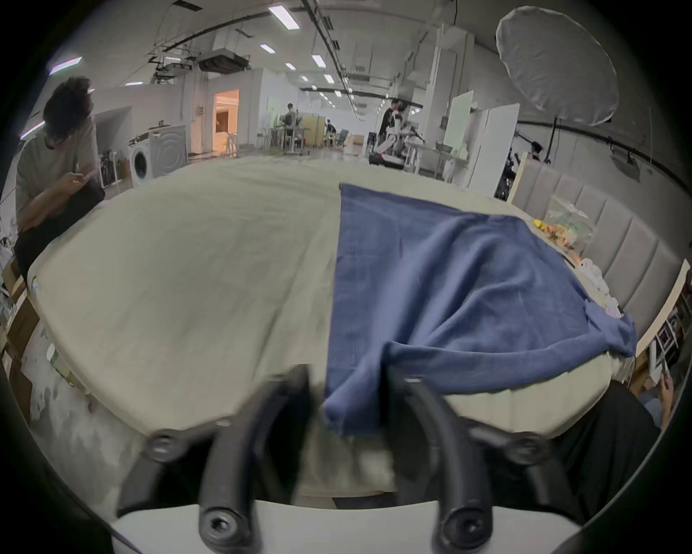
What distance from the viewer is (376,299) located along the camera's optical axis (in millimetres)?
185

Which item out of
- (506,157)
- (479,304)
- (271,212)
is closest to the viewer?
(479,304)

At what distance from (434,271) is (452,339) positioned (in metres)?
0.081

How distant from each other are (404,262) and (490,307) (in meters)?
0.117

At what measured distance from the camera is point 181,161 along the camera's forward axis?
1.695 meters

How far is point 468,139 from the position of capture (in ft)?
9.570

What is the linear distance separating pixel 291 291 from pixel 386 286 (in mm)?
90

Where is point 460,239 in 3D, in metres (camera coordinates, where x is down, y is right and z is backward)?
(-0.061, 0.180, -0.289)

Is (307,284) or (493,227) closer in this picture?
(307,284)

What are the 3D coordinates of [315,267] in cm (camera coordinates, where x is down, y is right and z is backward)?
(-1.0, -3.0, -19.7)

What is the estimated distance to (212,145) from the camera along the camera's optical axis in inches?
197.08

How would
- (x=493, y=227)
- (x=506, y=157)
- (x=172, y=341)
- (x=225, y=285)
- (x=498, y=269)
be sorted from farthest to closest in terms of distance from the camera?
1. (x=506, y=157)
2. (x=493, y=227)
3. (x=498, y=269)
4. (x=225, y=285)
5. (x=172, y=341)

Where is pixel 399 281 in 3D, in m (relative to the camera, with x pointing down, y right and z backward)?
(0.003, 0.053, -0.200)

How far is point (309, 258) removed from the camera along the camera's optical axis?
0.685ft

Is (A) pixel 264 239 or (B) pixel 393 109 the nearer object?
(A) pixel 264 239

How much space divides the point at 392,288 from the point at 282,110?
7.450 meters

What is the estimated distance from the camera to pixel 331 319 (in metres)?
0.152

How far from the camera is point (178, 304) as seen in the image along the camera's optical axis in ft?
0.439

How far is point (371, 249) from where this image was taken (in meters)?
0.235

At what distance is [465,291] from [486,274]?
0.052 metres

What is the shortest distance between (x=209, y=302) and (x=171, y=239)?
15.8 centimetres

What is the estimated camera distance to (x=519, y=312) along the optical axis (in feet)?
0.644

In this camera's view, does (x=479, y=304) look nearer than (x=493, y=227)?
Yes
